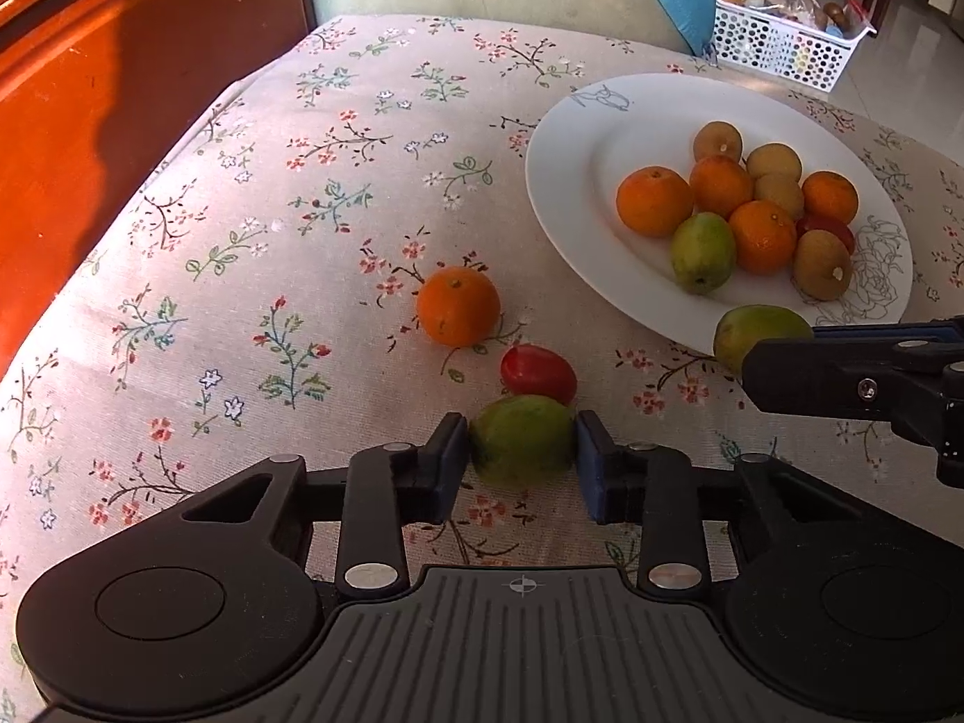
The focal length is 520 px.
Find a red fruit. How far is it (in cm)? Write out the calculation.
Position in the image: (538, 371)
Endpoints: (500, 364), (576, 380)
Span in pixels = √((576 - 500)² + (380 - 364)²) = 78 px
Real span ≈ 2.7 cm
Distance = focal length × real span / span in pixels = 520 × 2.7 / 78 = 18.0 cm
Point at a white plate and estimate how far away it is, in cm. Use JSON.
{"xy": [580, 182], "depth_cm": 23.9}
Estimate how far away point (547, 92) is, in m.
0.303
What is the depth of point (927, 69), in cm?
143.4
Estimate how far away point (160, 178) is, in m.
0.250
